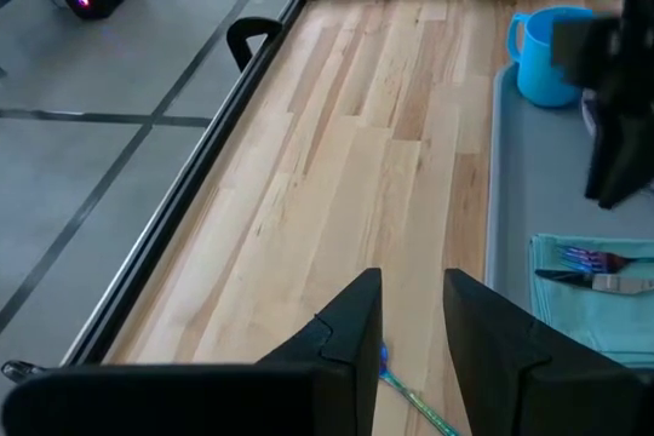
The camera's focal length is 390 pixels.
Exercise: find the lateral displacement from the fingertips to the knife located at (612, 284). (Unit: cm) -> right 19.6 centimeters
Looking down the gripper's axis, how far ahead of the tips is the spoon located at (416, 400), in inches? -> 6.2 inches
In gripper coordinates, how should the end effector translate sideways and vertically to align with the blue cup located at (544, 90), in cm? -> right 18.4 centimeters, up 4.4 centimeters
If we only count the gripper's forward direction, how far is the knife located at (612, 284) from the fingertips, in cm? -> 21.3 centimeters
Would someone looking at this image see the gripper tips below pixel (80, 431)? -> no
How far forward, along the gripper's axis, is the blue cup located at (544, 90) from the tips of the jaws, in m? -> 0.401 meters
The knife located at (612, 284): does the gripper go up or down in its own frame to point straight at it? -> down
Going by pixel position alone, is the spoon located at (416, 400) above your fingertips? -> no
